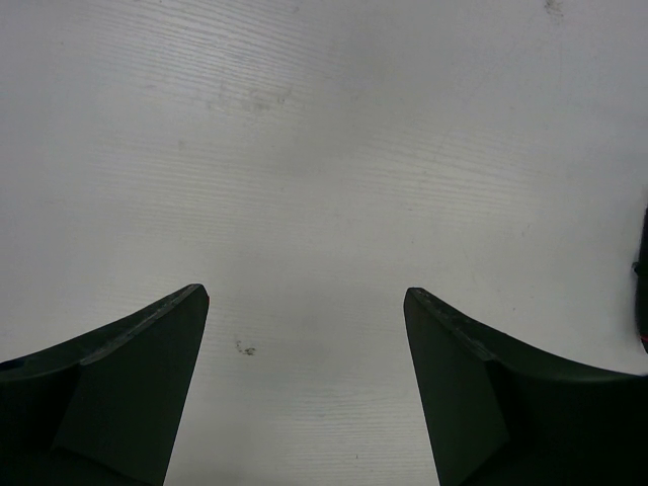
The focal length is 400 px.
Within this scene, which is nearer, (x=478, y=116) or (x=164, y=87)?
(x=164, y=87)

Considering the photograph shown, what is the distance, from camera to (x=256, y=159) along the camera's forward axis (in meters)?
0.283

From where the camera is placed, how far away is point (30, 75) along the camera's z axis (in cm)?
24.8

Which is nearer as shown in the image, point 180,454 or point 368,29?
point 368,29

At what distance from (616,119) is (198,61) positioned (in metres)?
0.336

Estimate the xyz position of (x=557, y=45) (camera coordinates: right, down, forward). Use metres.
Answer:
(0.185, -0.160, 0.305)

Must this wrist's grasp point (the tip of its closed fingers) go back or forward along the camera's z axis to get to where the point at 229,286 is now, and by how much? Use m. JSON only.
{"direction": "forward", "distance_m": 0.149}

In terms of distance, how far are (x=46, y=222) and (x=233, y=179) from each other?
130 millimetres

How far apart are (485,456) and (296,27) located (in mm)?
276

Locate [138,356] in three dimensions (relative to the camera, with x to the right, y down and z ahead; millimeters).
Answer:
(-44, 26, 94)

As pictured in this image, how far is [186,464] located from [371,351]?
0.178 meters

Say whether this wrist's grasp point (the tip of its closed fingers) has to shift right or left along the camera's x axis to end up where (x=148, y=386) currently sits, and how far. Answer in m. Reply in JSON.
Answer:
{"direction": "left", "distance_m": 0.038}

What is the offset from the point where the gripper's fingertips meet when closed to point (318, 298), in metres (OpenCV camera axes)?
(0.004, 0.021, 0.164)

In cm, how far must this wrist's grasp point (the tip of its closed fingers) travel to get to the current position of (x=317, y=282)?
16.1

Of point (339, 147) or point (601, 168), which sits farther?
point (601, 168)

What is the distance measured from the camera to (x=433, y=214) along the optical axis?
31.6 centimetres

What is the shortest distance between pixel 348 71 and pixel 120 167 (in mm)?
172

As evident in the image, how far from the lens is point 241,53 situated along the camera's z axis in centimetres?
26.7

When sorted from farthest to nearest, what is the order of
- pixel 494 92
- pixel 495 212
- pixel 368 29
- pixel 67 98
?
pixel 495 212, pixel 494 92, pixel 368 29, pixel 67 98

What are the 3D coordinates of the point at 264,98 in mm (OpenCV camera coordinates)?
(-38, -105, 275)

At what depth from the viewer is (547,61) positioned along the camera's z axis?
306mm

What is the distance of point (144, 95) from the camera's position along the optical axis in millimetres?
262

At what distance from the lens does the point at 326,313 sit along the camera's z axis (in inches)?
12.48

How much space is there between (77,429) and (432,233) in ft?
0.939

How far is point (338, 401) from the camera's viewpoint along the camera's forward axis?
33.6 centimetres

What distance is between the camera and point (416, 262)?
0.322 meters

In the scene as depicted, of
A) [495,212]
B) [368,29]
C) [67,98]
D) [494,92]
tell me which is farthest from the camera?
[495,212]
